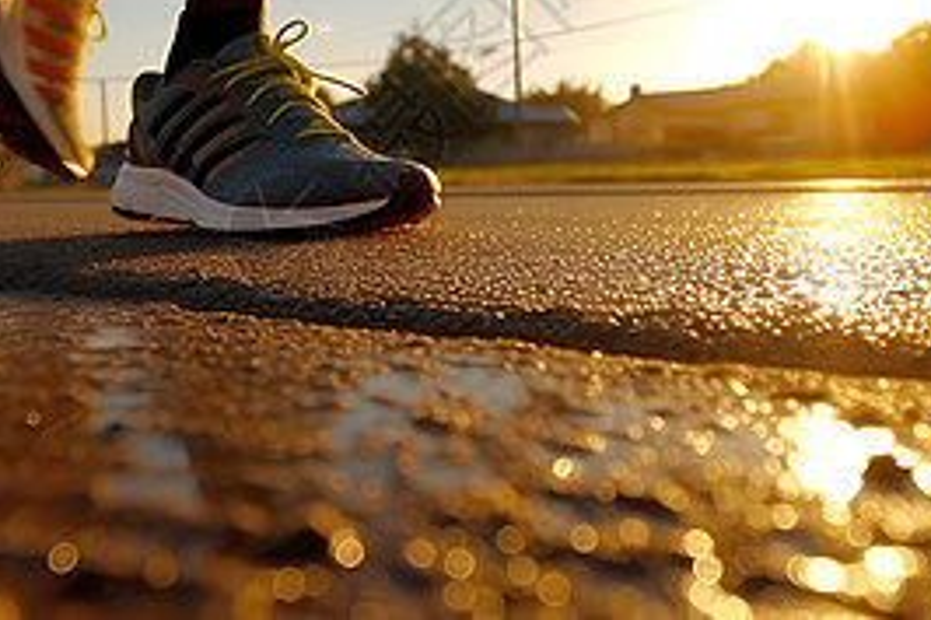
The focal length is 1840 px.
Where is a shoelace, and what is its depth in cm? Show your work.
Location: (288, 78)
Edges: (253, 57), (344, 131)
Size in pixels = sqrt((344 - 253)^2 + (131 - 57)^2) = 117 px
Actual size: about 10.0 cm
Distance = focal length * actual size / size in pixels = 1840 * 10.0 / 117 = 157.3 cm
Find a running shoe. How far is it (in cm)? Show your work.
Location: (257, 152)
Edges: (131, 124), (439, 190)
Size in pixels = sqrt((439 - 131)^2 + (190 - 124)^2) = 315 px
Actual size: about 26.4 cm
Distance = focal length * actual size / size in pixels = 1840 * 26.4 / 315 = 154.2 cm
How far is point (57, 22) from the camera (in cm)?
167.5
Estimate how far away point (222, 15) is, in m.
1.577
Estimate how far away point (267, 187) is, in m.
1.473
